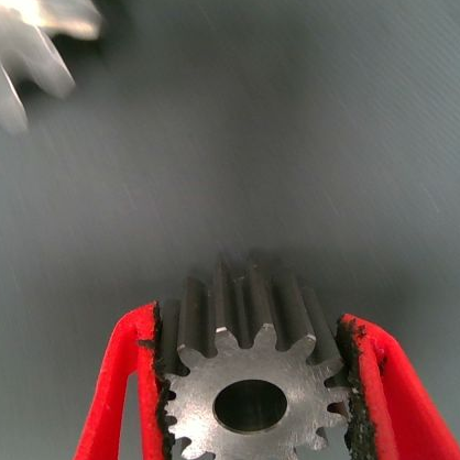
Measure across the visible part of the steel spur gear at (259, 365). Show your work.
Real size: about 3.3 cm
Opposite edges: (164, 373), (340, 359)
Apparent size = sqrt((340 - 164)^2 + (373 - 359)^2) = 177 px
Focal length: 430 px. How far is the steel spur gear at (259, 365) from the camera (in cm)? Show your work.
Distance = focal length * real size / apparent size = 430 * 3.3 / 177 = 8.0 cm
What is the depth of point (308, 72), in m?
0.095
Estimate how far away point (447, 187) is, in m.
0.107
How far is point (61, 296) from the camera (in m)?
0.118
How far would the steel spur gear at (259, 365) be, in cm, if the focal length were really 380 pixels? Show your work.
Distance = focal length * real size / apparent size = 380 * 3.3 / 177 = 7.1 cm
